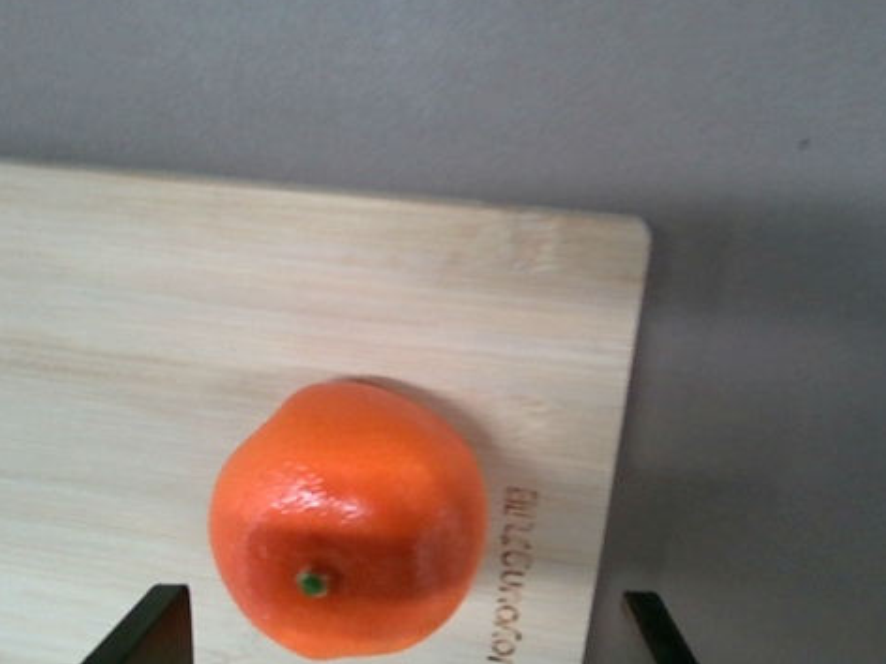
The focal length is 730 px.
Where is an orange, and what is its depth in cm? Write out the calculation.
Position in the image: (348, 513)
Opposite edges: (253, 622), (449, 426)
Apparent span = sqrt((449 - 253)^2 + (622 - 426)^2) = 277 px
True span: about 7.3 cm
Depth = focal length * true span / apparent span = 730 * 7.3 / 277 = 19.2 cm
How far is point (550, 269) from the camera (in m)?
0.206
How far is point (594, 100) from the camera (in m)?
0.203
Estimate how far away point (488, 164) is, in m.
0.212
